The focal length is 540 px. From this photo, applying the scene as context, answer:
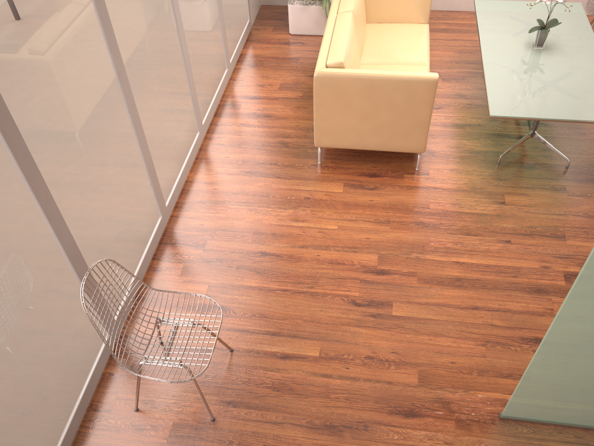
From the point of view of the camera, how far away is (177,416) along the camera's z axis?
292 cm

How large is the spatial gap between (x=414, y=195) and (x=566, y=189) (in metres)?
1.14

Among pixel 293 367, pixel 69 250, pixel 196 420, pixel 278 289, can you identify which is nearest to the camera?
pixel 69 250

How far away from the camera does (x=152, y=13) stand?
3.57 meters

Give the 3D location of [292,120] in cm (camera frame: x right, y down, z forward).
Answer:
(-4, -91, 491)

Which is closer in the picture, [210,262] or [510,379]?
[510,379]

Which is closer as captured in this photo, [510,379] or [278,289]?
[510,379]

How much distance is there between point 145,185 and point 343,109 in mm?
1529

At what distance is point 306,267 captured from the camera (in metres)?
3.67

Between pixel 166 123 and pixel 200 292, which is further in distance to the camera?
pixel 166 123

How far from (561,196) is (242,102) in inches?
112

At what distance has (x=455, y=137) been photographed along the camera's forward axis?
4635 millimetres

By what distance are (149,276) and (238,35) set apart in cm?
302

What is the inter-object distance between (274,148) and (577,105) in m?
2.30

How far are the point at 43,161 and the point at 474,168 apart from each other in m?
3.16

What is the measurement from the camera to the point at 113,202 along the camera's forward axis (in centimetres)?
316

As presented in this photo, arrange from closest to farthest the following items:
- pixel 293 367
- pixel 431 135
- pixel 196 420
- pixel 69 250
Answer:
pixel 69 250
pixel 196 420
pixel 293 367
pixel 431 135

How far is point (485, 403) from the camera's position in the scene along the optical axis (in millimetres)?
2908

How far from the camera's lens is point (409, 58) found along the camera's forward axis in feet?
15.6

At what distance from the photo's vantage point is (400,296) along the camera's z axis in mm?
3460

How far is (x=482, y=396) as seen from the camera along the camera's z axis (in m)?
2.94

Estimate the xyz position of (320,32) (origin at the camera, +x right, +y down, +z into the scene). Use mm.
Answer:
(247, -2015, 5977)

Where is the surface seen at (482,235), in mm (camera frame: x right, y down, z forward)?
(1303, 90, 3818)
